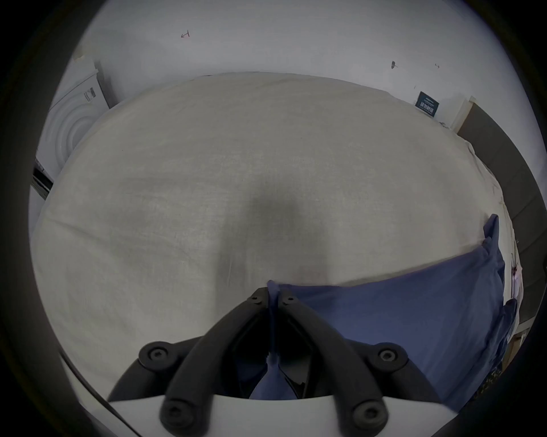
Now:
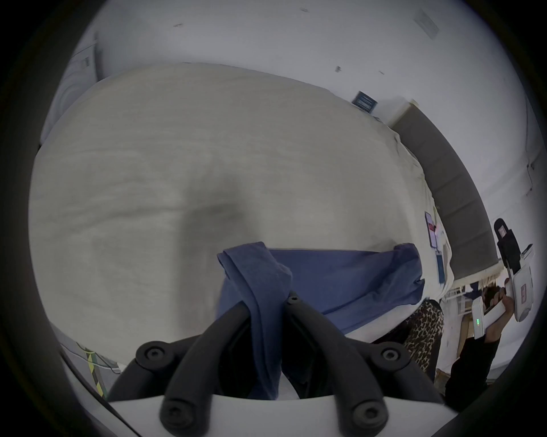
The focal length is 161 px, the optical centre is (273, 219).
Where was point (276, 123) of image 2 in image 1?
[381, 157]
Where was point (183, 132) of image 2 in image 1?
[193, 203]
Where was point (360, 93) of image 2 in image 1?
[421, 94]
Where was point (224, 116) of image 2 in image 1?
[281, 148]
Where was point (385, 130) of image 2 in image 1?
[458, 141]
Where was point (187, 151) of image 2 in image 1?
[204, 272]
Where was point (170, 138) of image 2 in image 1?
[164, 223]
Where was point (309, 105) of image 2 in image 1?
[392, 117]
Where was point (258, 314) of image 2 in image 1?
on the gripper
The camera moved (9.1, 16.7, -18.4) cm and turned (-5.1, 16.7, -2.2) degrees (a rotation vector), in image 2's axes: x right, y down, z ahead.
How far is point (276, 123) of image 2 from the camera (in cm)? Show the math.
In image 1: (381, 157)
Lens distortion: too large to triangulate
Estimated depth ≈ 40.2 cm
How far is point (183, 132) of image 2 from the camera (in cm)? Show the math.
In image 1: (193, 203)
Lens distortion: too large to triangulate
Estimated depth ≈ 29.5 cm
